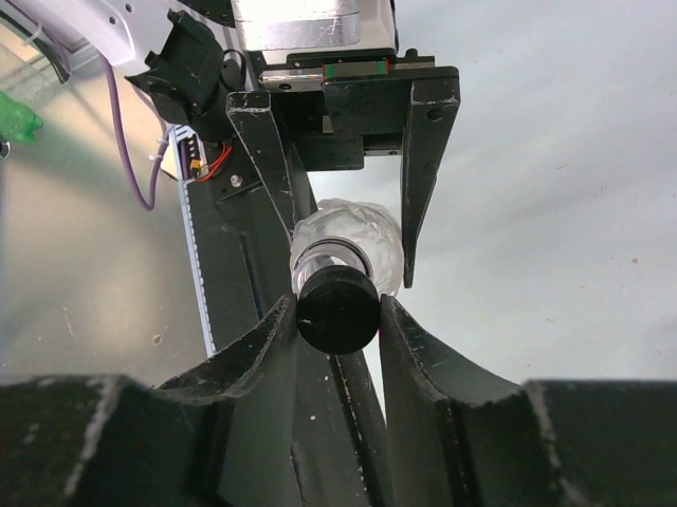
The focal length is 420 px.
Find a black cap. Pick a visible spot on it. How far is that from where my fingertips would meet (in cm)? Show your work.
Where the fingertips would meet: at (339, 302), depth ≈ 14.9 cm
Black cap: at (336, 308), depth ≈ 14.0 cm
Ahead = object depth - fingertip depth = 14.0 - 14.9 = -0.9 cm
Right of the fingertips ≈ -0.1 cm
Down from the fingertips ≈ 0.1 cm
Distance = sqrt(ahead^2 + right^2 + down^2) = sqrt((-0.9)^2 + (-0.1)^2 + 0.1^2) = 0.9 cm
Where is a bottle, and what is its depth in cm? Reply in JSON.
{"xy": [346, 261], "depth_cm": 16.3}
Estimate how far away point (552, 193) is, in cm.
38.0
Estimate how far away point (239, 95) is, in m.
0.186
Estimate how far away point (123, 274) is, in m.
0.507
